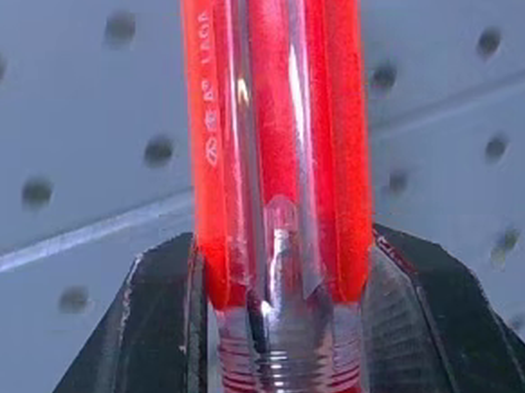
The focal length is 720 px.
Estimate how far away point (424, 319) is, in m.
0.073
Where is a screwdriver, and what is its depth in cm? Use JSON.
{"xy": [275, 69], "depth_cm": 8.4}
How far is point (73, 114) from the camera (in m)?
0.143
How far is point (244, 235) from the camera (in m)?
0.087
